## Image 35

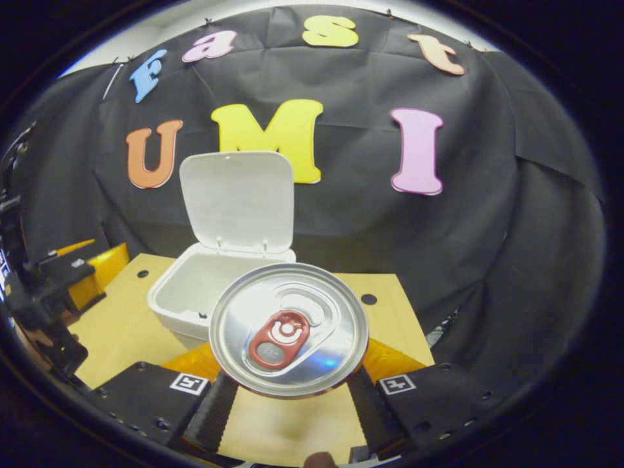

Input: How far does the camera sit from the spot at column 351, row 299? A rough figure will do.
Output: about 96 millimeters
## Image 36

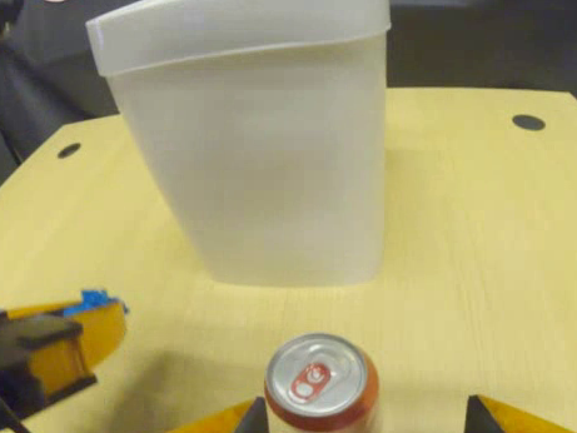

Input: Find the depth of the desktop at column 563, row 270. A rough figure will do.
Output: about 320 millimeters
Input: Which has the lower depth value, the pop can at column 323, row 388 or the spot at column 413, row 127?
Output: the pop can at column 323, row 388
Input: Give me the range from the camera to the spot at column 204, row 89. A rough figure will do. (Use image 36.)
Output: about 239 millimeters
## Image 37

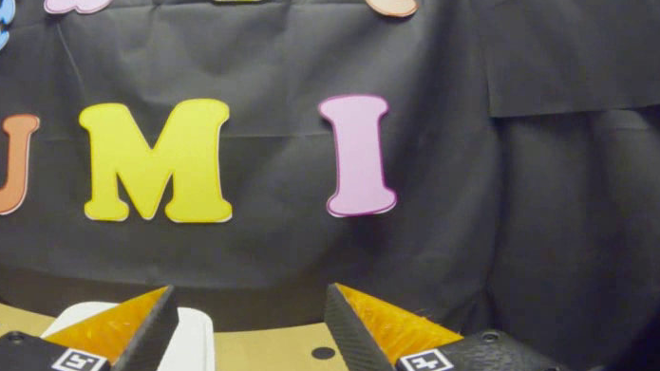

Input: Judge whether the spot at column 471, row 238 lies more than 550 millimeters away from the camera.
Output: yes
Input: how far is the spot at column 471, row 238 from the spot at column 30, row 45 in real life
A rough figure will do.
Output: about 1342 millimeters
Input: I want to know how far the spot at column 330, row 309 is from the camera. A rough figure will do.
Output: about 150 millimeters
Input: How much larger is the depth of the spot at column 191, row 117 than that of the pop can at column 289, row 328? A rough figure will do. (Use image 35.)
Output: about 429 millimeters
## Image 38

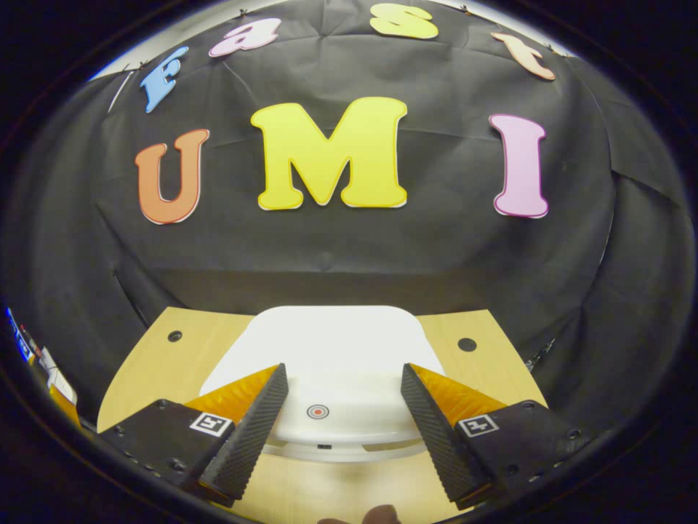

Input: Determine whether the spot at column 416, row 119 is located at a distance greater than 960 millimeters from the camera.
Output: no
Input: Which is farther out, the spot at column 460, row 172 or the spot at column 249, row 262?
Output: the spot at column 249, row 262
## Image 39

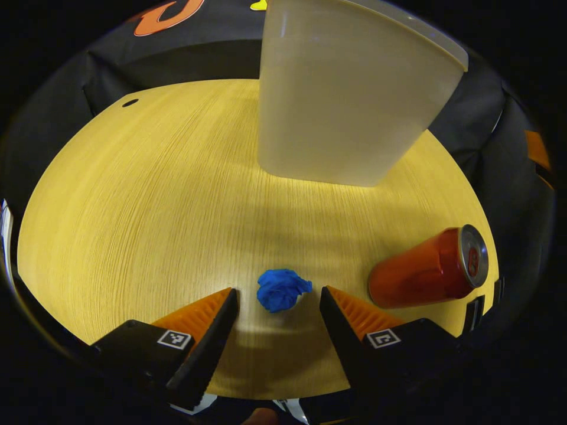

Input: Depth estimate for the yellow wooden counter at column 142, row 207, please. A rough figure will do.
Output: about 163 millimeters
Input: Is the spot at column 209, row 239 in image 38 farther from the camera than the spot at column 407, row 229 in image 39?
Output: yes
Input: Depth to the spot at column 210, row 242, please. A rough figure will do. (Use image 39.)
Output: about 158 millimeters
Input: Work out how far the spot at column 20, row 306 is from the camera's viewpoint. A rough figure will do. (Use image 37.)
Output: about 437 millimeters
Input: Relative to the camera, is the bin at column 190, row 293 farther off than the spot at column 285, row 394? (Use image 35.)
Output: yes
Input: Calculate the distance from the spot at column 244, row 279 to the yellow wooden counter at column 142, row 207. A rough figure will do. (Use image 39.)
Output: about 141 millimeters
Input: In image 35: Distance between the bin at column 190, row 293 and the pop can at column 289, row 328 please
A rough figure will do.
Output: about 318 millimeters
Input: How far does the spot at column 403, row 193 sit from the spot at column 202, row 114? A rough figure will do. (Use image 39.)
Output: about 364 millimeters
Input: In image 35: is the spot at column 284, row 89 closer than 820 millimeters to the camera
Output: yes
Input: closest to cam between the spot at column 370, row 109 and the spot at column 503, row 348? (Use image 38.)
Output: the spot at column 370, row 109
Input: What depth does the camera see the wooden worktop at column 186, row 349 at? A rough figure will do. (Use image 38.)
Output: about 489 millimeters
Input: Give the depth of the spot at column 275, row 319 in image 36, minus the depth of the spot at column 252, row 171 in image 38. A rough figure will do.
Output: -122 millimeters
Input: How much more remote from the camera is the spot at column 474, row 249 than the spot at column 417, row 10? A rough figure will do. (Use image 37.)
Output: about 103 millimeters
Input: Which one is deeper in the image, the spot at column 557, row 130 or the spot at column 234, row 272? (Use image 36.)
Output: the spot at column 557, row 130
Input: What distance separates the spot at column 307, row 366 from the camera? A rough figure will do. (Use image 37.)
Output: about 570 millimeters
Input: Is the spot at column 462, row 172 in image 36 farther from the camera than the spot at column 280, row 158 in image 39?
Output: yes
